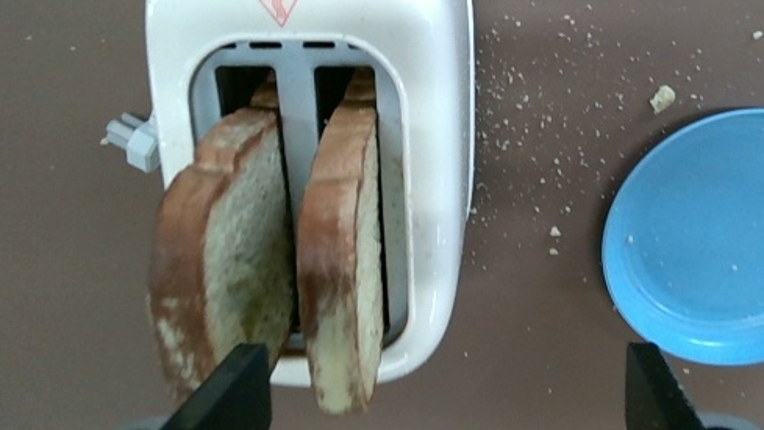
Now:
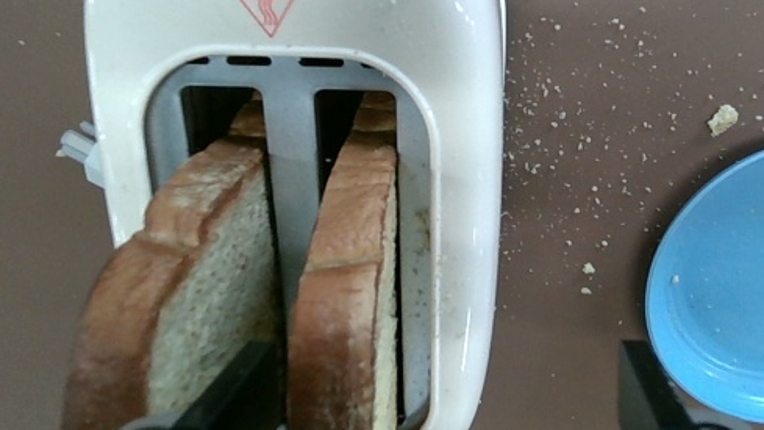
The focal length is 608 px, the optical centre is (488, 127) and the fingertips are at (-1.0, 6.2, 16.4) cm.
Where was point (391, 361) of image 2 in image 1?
[376, 275]
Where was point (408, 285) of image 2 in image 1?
[389, 216]
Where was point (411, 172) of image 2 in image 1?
[388, 128]
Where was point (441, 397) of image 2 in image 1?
[416, 305]
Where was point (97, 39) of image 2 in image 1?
[155, 33]
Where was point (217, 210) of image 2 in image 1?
[245, 150]
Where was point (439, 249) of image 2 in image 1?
[410, 185]
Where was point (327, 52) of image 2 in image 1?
[322, 36]
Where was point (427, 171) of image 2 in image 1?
[399, 125]
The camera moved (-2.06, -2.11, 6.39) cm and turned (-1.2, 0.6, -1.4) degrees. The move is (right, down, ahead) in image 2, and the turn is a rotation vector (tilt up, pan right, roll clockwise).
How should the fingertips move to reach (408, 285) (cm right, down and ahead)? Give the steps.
Same point in image 1: (389, 216)
Lens distortion: small
Corrected for the turn = (389, 216) rotated by (1.2, -0.6, 1.4) degrees = (381, 201)
Parallax in y = 201 − 285 = -84 px
Pixels from centre = 201 − 127 = 74 px
Depth = (focal length × move down − pixels from centre × move ahead) ÷ parallax = (608 × (-2.11) − 74 × 6.39) ÷ (-84) = (-1282.88 − 472.86) ÷ (-84) = -1755.74 ÷ (-84) = 20.9 cm
Right of the camera = (x − centre x) × depth ÷ focal length = (408 − 488) × 20.9 ÷ 608 = -2.8 cm
Down from the camera = (y − centre y) × depth ÷ focal length = (285 − 127) × 20.9 ÷ 608 = 5.4 cm
From the fingertips = (right, down, depth) − fingertips = (-2.8, 5.4, 20.9) − (-1.0, 6.2, 16.4) = (-1.8, -0.8, 4.5) cm
If I closed now, would that point be between the fingertips? no
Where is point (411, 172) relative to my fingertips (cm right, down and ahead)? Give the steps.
Same point in image 1: (388, 128)
Lens distortion: small
Corrected for the turn = (388, 128) rotated by (1.2, -0.6, 1.4) degrees = (382, 113)
Parallax in y = 113 − 172 = -59 px
Pixels from centre = 113 − 127 = -14 px
Depth = (focal length × move down − pixels from centre × move ahead) ÷ parallax = (608 × (-2.11) − (-14) × 6.39) ÷ (-59) = (-1282.88 − (-89.46)) ÷ (-59) = -1193.42 ÷ (-59) = 20.2 cm
Right of the camera = (x − centre x) × depth ÷ focal length = (411 − 488) × 20.2 ÷ 608 = -2.6 cm
Down from the camera = (y − centre y) × depth ÷ focal length = (172 − 127) × 20.2 ÷ 608 = 1.5 cm
From the fingertips = (right, down, depth) − fingertips = (-2.6, 1.5, 20.2) − (-1.0, 6.2, 16.4) = (-1.6, -4.7, 3.8) cm
If I closed now, would that point be between the fingertips? no
